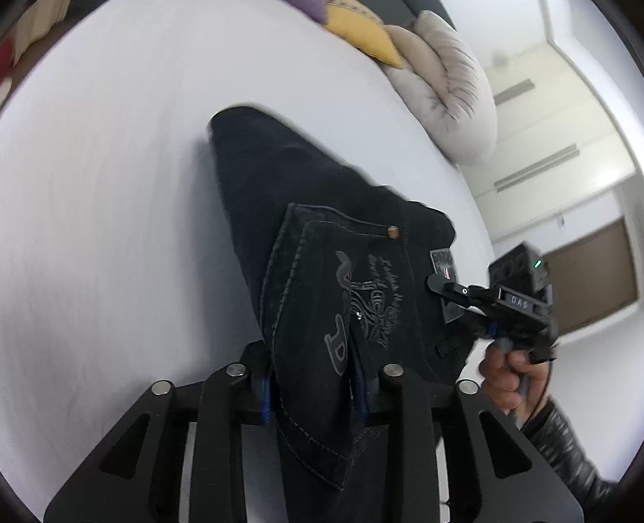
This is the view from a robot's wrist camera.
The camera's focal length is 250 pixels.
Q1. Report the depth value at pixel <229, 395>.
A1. Looks like 6.4 cm.

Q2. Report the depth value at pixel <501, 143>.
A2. Looks like 172.5 cm.

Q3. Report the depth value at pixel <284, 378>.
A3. Looks like 7.9 cm.

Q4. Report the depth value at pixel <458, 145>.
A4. Looks like 83.2 cm.

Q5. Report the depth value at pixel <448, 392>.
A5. Looks like 7.0 cm.

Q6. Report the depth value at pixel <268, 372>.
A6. Looks like 7.9 cm.

